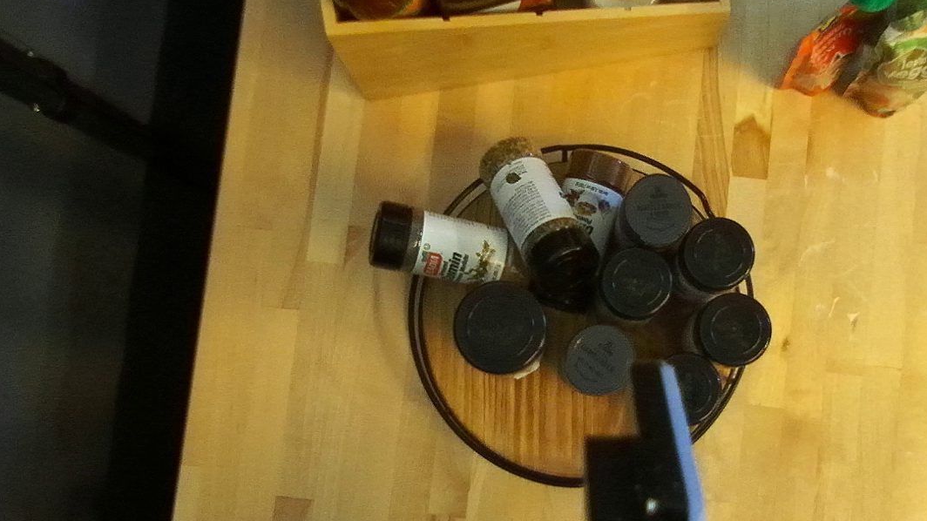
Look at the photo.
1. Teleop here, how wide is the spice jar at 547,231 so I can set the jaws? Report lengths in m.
0.042 metres.
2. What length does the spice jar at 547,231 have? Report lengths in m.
0.133 metres.
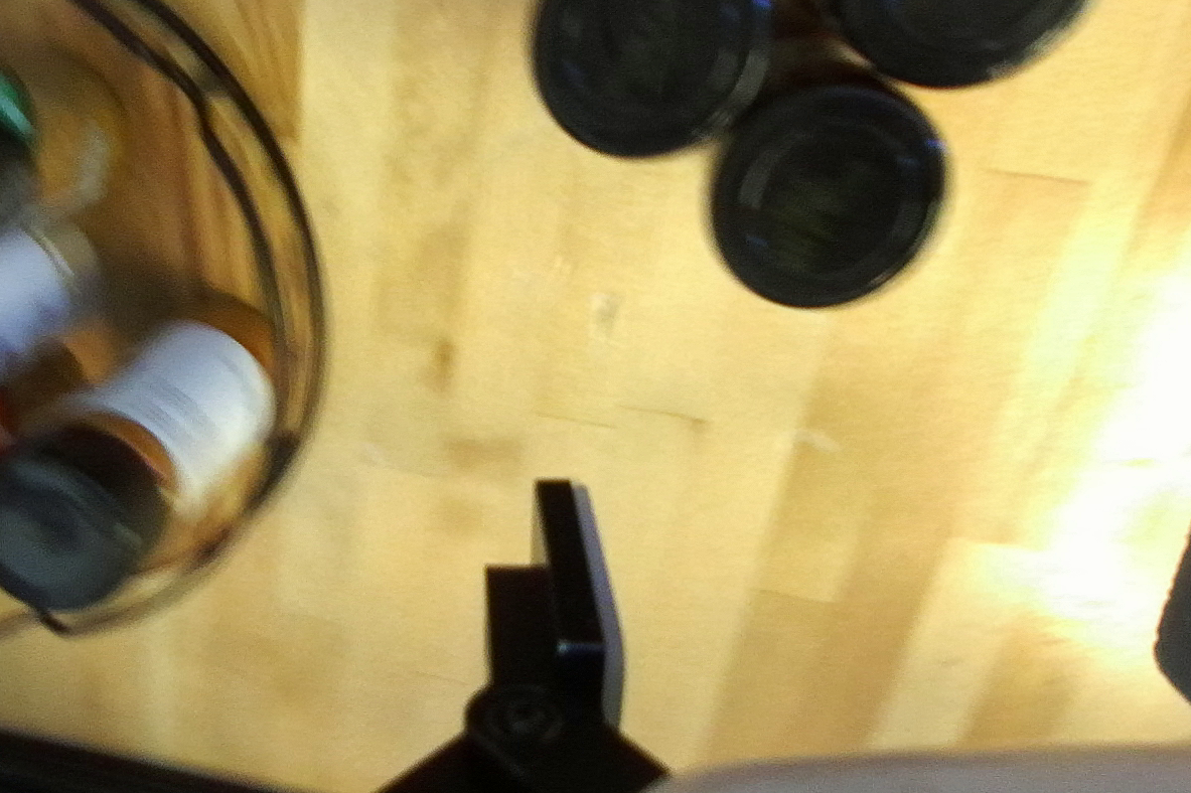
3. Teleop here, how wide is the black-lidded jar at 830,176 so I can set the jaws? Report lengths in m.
0.042 metres.
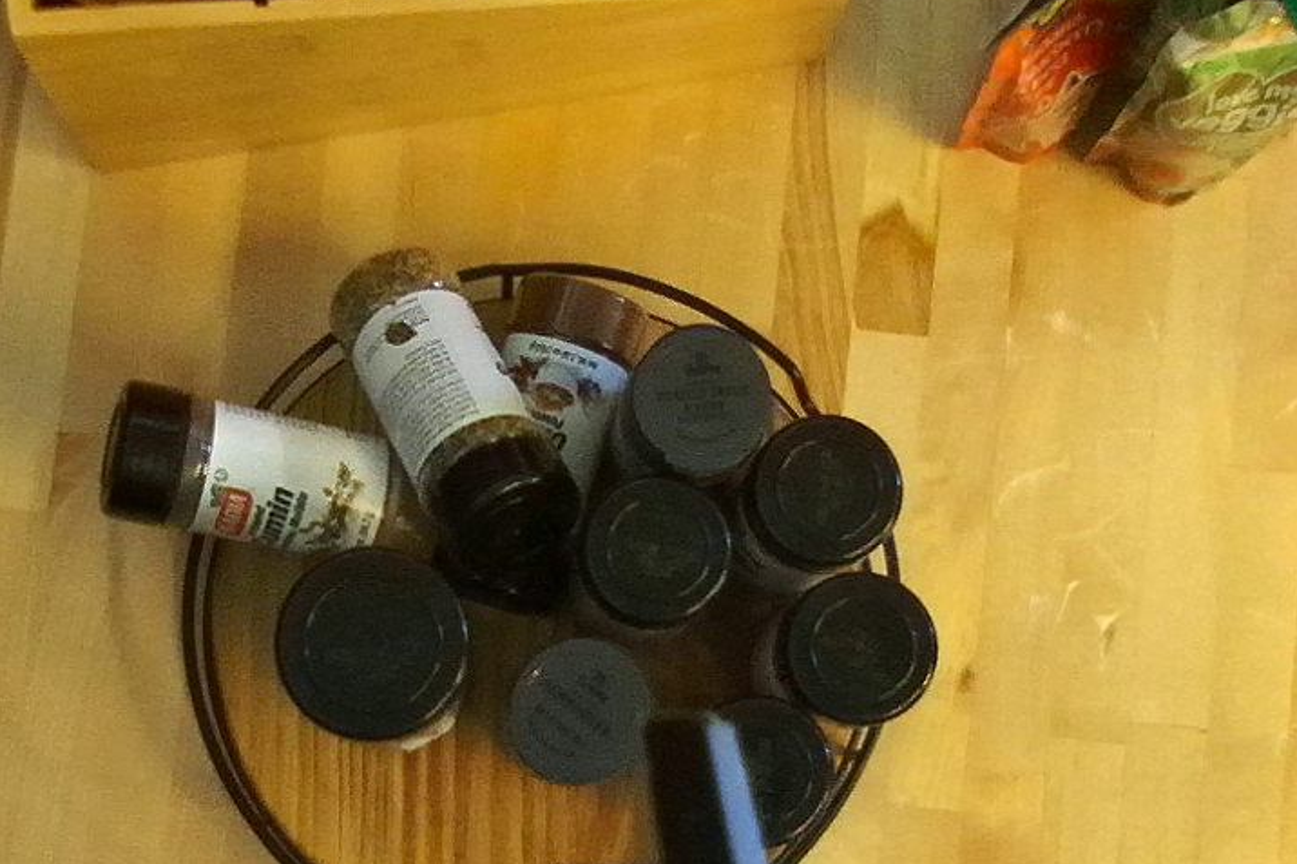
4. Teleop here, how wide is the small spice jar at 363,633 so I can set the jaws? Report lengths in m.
0.054 metres.
